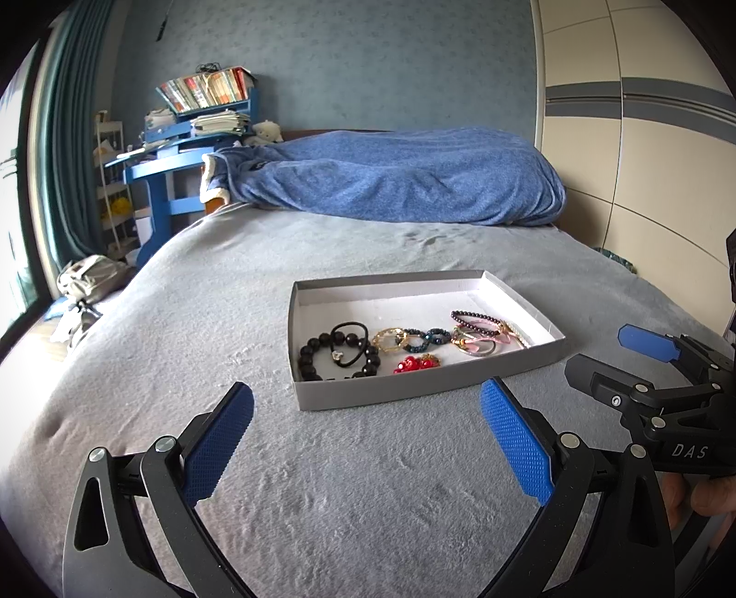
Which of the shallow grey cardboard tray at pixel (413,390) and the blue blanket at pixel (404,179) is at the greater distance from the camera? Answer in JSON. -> {"estimate": "blue blanket"}
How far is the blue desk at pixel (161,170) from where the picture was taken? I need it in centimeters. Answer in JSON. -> {"estimate_cm": 106.9}
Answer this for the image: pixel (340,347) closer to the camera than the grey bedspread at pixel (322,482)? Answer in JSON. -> {"estimate": false}
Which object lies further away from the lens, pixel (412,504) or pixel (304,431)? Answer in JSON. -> {"estimate": "pixel (304,431)"}
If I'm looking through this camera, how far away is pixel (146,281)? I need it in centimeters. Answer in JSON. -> {"estimate_cm": 40.7}
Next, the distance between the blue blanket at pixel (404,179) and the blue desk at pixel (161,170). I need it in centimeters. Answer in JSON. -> {"estimate_cm": 125.5}
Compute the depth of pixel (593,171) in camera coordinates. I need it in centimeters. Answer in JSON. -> {"estimate_cm": 111.2}
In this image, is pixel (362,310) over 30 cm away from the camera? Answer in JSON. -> {"estimate": true}
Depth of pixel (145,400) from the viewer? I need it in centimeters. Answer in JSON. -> {"estimate_cm": 20.3}
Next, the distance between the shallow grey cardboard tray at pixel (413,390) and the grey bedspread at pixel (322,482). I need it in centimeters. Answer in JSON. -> {"estimate_cm": 11.0}
